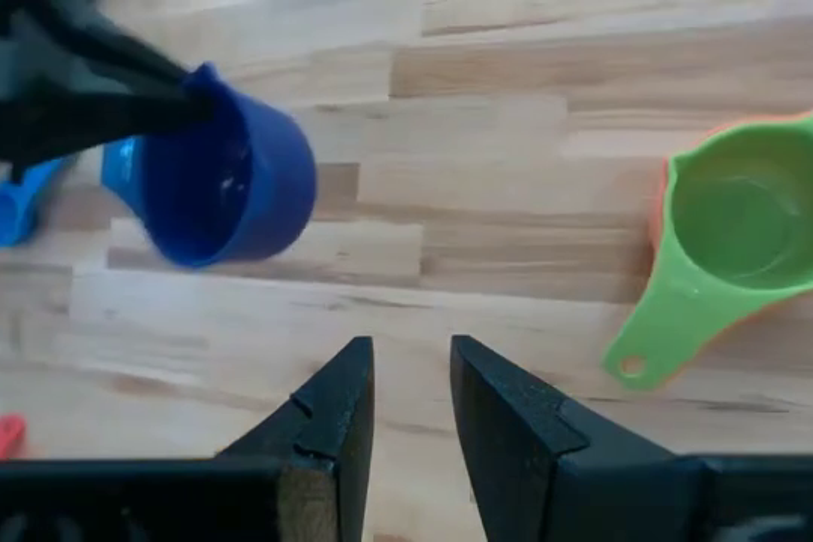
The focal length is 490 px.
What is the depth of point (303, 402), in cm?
7.2
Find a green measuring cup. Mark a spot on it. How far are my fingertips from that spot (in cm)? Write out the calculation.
Where the fingertips would meet: pixel (417, 355), depth ≈ 10.9 cm
Green measuring cup: pixel (750, 240), depth ≈ 25.5 cm
Ahead = object depth − fingertip depth = 25.5 − 10.9 = 14.6 cm
Right of the fingertips ≈ 19.0 cm
Down from the fingertips ≈ -3.6 cm
Distance = √(ahead² + right² + down²) = √(14.6² + 19.0² + (-3.6)²) = 24.2 cm
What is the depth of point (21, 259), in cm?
46.1
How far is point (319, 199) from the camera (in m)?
0.359
